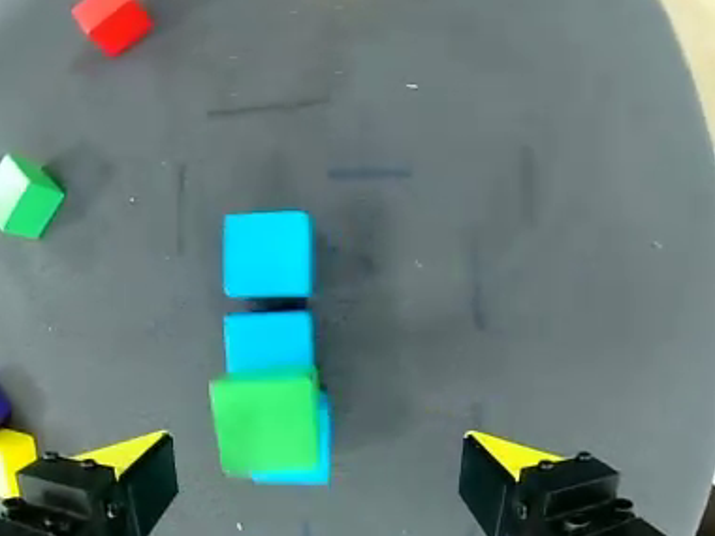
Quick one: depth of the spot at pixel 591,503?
6.3 centimetres
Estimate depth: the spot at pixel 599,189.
17.8 centimetres
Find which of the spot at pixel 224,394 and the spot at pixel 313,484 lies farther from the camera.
the spot at pixel 313,484
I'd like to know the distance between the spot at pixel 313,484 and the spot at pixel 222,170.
14.9 centimetres
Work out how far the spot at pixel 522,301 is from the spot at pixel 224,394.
13.4 centimetres
